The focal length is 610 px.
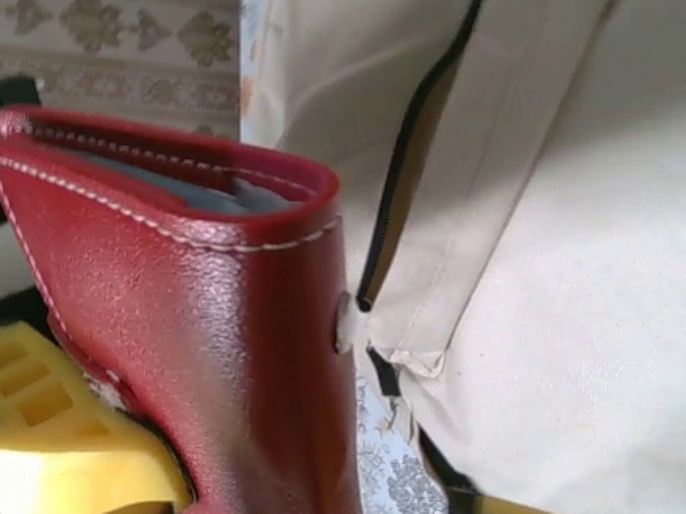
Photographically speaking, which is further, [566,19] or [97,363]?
[566,19]

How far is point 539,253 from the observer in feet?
0.776

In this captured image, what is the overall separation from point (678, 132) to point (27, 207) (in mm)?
181

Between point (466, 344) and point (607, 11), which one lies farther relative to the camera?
point (466, 344)

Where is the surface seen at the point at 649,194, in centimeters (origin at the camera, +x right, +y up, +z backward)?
(9.8, 2.0, -20.2)

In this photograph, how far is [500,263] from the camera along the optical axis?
0.822 ft

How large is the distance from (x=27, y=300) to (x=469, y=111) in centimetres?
17.0

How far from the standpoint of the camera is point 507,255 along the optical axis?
0.247 meters

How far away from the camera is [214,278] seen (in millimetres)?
75

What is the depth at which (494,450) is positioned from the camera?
0.294 meters

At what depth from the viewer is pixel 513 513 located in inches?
3.24

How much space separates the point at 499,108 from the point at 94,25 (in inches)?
24.99

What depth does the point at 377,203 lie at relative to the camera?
29.1 centimetres

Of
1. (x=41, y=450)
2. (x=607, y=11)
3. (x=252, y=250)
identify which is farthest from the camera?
(x=607, y=11)

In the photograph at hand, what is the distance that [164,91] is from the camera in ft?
2.477

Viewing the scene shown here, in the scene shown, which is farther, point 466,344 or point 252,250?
point 466,344

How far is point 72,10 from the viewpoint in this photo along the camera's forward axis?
70.1 centimetres

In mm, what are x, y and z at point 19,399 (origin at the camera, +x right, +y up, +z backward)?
(-62, -27, -112)

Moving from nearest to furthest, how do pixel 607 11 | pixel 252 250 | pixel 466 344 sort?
pixel 252 250, pixel 607 11, pixel 466 344

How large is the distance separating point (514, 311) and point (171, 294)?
0.651 feet

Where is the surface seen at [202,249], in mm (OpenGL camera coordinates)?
(-17, 1, -73)

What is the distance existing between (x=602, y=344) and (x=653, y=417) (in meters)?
0.031

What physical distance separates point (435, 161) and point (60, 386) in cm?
18.1
